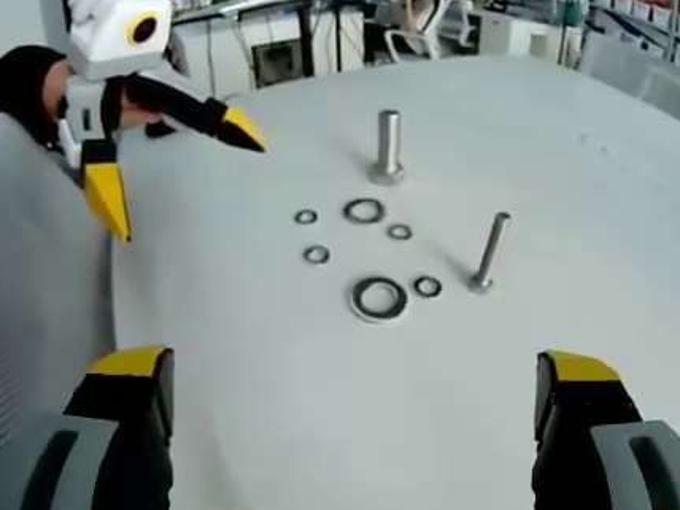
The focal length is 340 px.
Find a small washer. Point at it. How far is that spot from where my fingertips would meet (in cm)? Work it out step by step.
Where the fingertips would meet: at (347, 363), depth: about 12.5 cm
Small washer: at (361, 210), depth: about 27.9 cm
Ahead = object depth - fingertip depth = 27.9 - 12.5 = 15.4 cm
Right of the fingertips: about 1.6 cm
Down from the fingertips: about -6.0 cm
Straight-line distance = sqrt(ahead^2 + right^2 + down^2) = sqrt(15.4^2 + 1.6^2 + (-6.0)^2) = 16.6 cm
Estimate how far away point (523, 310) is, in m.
0.187
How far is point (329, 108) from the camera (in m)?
0.476
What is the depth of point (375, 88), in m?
0.559
